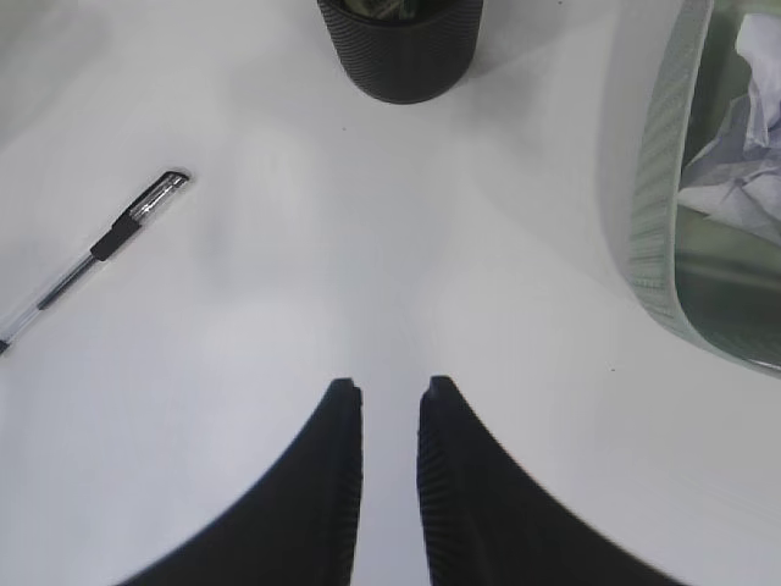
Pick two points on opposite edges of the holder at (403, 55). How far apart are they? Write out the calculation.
Actual span ≈ 7.2 cm
Edges: (337, 52), (475, 52)
Span in pixels = 475 − 337 = 138 px
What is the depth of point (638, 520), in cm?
31.9
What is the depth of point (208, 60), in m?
0.343
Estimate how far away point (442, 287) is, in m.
0.330
